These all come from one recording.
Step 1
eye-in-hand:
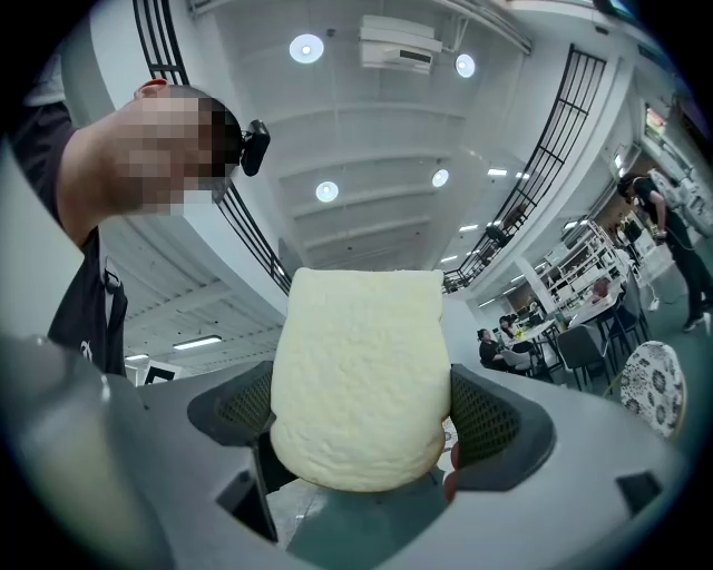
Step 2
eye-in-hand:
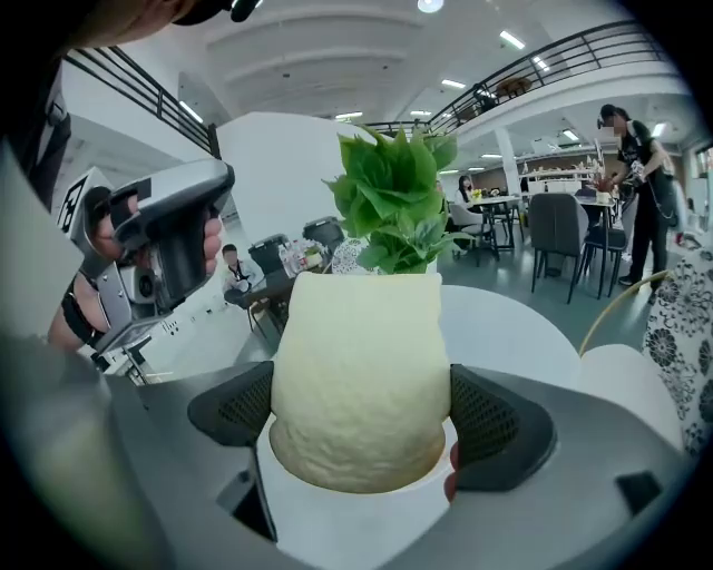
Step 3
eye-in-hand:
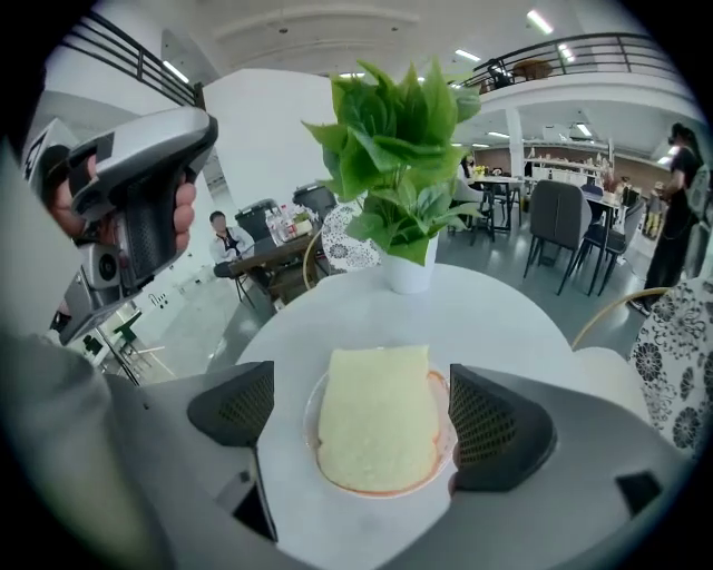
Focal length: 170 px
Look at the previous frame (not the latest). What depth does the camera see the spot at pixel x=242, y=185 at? about 2.22m
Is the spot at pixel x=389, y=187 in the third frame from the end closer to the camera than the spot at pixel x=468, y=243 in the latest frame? no
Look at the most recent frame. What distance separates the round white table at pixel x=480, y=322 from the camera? about 0.26m
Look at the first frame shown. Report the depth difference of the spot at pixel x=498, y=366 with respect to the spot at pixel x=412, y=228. about -4.87m
